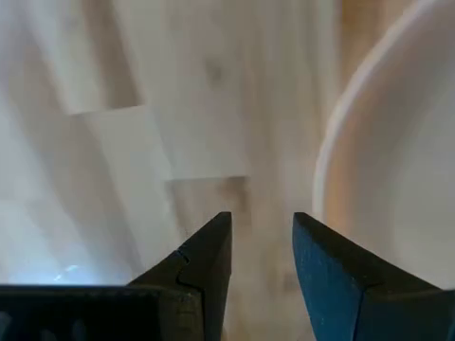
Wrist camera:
The white plate at x=427, y=181 is the target. How far do I shift sideways and vertically to align? Use millimetres. No need to be exact.
Answer:
Right: 71 millimeters / up: 7 millimeters.
